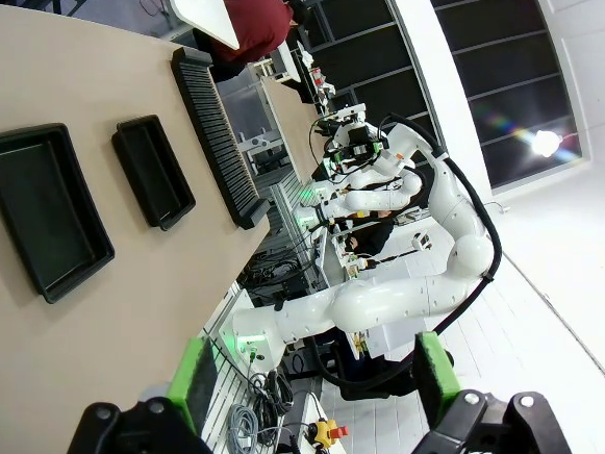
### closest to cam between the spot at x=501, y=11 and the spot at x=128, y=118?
the spot at x=128, y=118

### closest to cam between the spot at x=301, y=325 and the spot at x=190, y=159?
the spot at x=190, y=159

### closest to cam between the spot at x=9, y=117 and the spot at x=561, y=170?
the spot at x=9, y=117

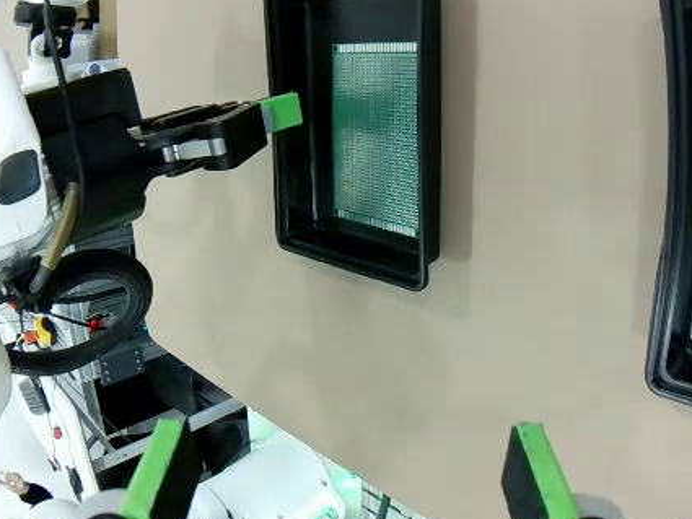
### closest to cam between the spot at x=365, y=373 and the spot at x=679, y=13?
the spot at x=679, y=13

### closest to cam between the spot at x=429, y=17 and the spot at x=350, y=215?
the spot at x=429, y=17

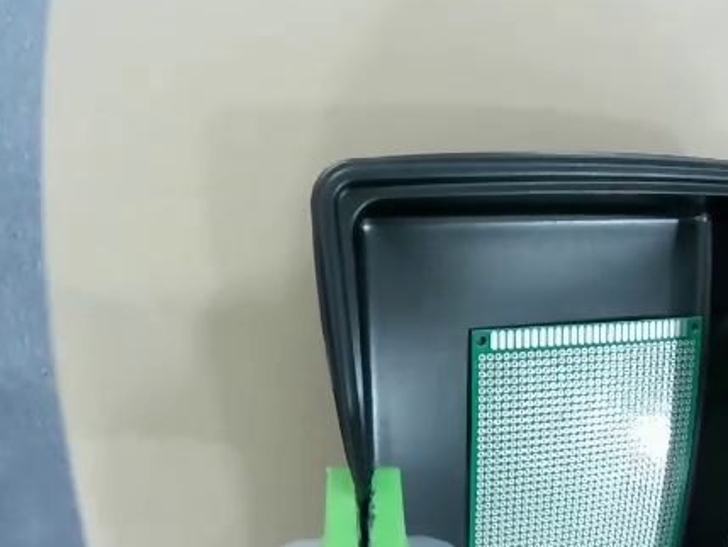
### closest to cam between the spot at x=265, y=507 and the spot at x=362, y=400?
the spot at x=362, y=400

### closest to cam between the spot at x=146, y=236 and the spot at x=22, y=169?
the spot at x=146, y=236

